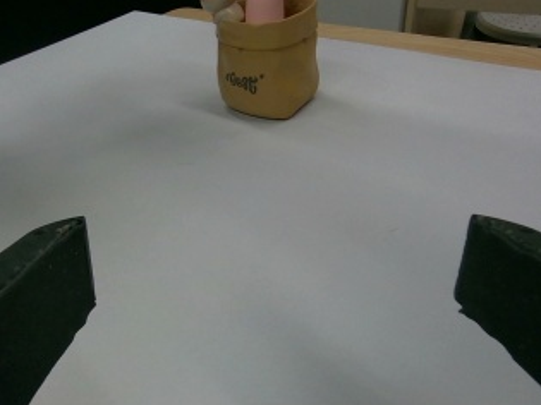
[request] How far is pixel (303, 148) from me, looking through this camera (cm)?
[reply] about 27.2 centimetres
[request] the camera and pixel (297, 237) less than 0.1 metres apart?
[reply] no
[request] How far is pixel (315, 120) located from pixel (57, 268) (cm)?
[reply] about 25.1 centimetres
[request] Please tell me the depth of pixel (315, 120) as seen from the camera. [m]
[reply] about 0.298 metres
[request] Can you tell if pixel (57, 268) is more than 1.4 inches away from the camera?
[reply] yes
